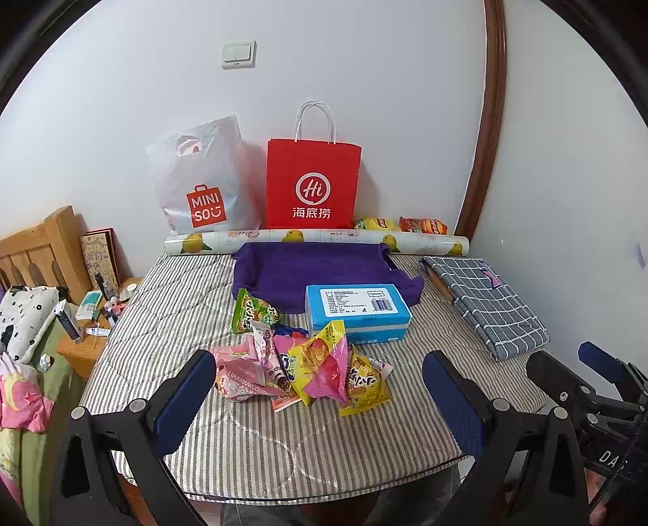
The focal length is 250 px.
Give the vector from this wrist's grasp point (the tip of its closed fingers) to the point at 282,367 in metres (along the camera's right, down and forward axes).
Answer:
(-0.047, 0.076, 0.174)

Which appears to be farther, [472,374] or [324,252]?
[324,252]

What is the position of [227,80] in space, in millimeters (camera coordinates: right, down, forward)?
(-237, -523, 459)

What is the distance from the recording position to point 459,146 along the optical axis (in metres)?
0.648

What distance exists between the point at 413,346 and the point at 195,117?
0.746m

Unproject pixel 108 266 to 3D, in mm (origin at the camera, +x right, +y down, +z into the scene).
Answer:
(-741, -51, 642)

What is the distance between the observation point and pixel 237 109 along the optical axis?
516 mm

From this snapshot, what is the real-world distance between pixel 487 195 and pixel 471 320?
1.772 feet

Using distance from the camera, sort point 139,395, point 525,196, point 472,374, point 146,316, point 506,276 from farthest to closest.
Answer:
point 506,276, point 525,196, point 146,316, point 472,374, point 139,395

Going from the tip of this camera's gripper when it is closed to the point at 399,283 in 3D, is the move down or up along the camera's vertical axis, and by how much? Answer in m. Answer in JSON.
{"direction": "up", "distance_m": 0.031}

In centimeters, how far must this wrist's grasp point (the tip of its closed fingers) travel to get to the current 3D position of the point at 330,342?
17.2

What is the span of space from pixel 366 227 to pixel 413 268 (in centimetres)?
18.2

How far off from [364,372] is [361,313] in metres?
0.111

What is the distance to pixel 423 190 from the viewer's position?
0.739 metres

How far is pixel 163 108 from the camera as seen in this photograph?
460 mm

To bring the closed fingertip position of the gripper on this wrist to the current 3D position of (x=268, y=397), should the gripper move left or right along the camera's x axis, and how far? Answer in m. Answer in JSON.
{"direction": "left", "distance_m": 0.065}

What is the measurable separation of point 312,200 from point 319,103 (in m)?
0.280

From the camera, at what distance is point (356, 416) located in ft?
0.918

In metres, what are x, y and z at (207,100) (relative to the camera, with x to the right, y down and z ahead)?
(-0.294, -0.479, 0.481)

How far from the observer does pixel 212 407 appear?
0.266m

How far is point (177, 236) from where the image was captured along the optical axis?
0.542m

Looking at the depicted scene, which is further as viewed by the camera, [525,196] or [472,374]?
[525,196]

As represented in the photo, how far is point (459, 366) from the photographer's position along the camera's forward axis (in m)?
0.350

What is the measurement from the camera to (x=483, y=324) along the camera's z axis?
0.390 metres

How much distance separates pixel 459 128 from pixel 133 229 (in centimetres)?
113.7

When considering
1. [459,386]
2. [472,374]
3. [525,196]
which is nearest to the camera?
[459,386]

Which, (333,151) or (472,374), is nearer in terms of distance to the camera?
(472,374)
